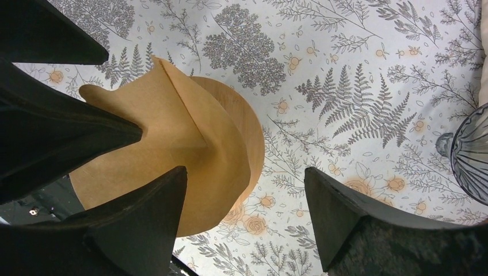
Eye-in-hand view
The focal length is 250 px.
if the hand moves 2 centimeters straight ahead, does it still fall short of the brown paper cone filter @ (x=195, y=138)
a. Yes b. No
a.
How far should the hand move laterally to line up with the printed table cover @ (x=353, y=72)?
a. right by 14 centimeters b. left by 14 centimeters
a.
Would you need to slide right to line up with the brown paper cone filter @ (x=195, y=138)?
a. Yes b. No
b.
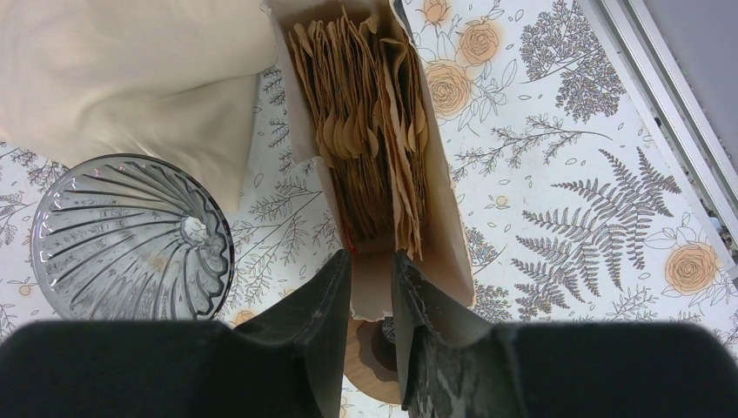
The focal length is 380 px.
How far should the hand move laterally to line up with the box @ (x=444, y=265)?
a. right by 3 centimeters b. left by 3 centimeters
a.
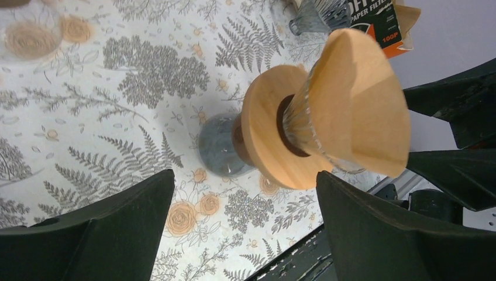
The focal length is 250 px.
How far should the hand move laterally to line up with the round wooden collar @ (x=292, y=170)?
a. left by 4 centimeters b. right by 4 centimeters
b.
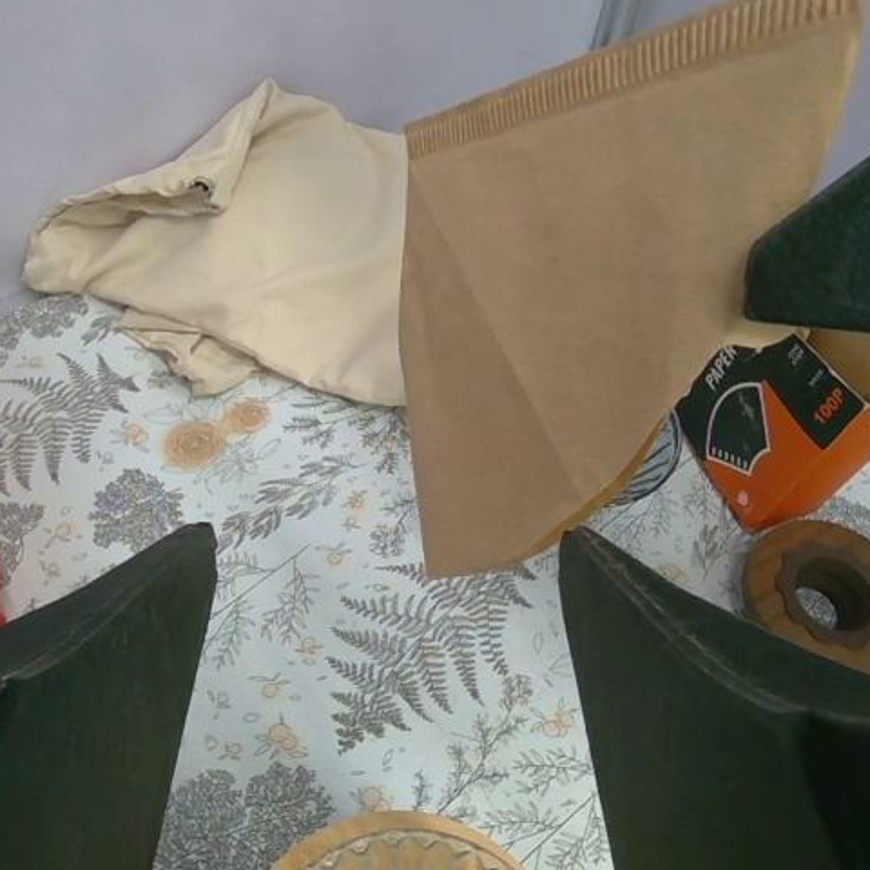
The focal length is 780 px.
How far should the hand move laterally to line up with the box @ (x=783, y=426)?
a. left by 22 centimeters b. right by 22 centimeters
b.
